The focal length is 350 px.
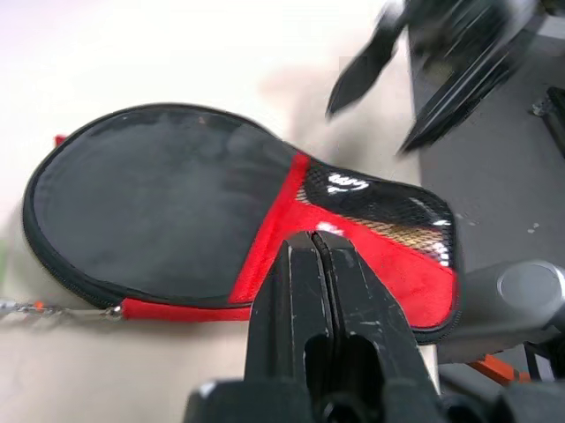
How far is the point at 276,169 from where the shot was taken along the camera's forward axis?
248 mm

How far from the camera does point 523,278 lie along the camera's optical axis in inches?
14.19

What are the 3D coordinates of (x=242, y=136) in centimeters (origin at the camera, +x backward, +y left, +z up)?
(-25.9, 3.0, 5.7)

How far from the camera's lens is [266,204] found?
23.1cm

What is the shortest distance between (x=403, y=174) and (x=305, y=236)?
0.786 ft

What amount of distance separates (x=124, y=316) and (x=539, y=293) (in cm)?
37.9

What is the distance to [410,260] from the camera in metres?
0.198

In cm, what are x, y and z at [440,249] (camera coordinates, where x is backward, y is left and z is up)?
(-20.0, -9.1, -2.1)

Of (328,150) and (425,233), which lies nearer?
(425,233)

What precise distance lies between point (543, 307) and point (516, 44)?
0.920ft

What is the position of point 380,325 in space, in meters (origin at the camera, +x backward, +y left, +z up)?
(-0.061, -0.017, -0.020)

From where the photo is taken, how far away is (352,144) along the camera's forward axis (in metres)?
0.318

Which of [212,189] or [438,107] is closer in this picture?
[438,107]

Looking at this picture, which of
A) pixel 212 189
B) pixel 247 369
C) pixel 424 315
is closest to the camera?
pixel 247 369

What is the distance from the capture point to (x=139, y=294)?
7.14 inches

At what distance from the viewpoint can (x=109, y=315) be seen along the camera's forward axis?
0.188m

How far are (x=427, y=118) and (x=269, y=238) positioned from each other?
110 mm

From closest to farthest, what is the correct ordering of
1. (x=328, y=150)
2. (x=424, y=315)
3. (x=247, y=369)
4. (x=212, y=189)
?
(x=247, y=369) → (x=424, y=315) → (x=212, y=189) → (x=328, y=150)

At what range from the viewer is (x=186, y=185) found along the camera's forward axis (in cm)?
23.4

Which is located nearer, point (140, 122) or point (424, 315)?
point (424, 315)

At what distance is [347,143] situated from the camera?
32.0cm

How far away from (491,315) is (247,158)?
305 mm
